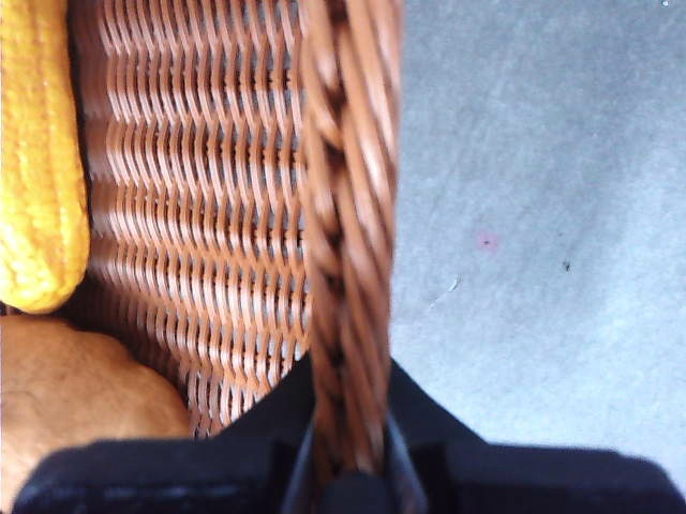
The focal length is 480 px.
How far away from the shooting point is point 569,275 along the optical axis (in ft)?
0.747

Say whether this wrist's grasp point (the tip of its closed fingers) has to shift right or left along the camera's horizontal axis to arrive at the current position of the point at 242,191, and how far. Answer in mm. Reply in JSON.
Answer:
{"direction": "left", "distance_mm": 38}

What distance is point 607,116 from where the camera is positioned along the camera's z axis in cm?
20.6

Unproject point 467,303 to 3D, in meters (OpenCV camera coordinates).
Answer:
(0.058, 0.024, 0.242)

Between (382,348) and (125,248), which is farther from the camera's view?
(125,248)

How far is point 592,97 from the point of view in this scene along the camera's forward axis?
20.5cm

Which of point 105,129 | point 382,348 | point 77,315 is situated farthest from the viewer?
point 77,315

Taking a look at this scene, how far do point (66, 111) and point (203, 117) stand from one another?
0.189ft

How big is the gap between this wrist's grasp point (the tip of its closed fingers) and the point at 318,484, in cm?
4.6

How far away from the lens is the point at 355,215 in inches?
3.08

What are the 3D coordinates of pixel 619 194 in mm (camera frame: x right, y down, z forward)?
(117, -27, 213)

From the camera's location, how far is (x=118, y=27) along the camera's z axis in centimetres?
18.1

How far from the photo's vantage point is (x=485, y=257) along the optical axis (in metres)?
0.233

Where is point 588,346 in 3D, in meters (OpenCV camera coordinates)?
(0.115, 0.044, 0.235)

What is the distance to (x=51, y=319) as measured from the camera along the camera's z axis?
19.6 cm

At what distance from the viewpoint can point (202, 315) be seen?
0.603 ft

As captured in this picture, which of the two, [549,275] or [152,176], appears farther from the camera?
[549,275]

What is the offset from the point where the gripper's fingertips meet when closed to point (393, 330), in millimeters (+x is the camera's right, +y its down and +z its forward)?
(23, 14, 122)

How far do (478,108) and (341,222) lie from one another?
0.519 ft

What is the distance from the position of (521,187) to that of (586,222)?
33 millimetres

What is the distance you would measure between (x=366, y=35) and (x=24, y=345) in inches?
7.00

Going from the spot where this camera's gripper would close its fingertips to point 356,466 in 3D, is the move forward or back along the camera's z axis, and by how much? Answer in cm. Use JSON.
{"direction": "back", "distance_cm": 4.6}

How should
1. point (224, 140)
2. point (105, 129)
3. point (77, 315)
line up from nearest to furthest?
point (224, 140) < point (105, 129) < point (77, 315)

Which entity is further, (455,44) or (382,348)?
(455,44)

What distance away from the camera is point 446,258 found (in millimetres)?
238

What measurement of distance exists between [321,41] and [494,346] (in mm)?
203

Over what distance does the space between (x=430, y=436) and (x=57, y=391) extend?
0.485ft
